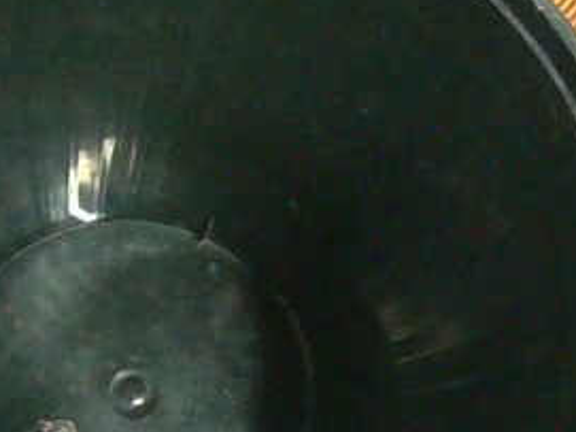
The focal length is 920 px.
Operator: Estimate depth: the spot at pixel x=11, y=60.
[a] 302 mm
[b] 169 mm
[c] 94 mm
Robot: [a] 302 mm
Operator: Not the pixel distance, the real one: how far is the spot at pixel x=11, y=60 from the spot at pixel x=290, y=130?
[a] 109 mm
[b] 52 mm
Robot: [a] 109 mm
Operator: distance from camera to the spot at pixel x=385, y=1?
[a] 473 mm
[b] 797 mm
[c] 1343 mm
[d] 281 mm
Robot: [d] 281 mm
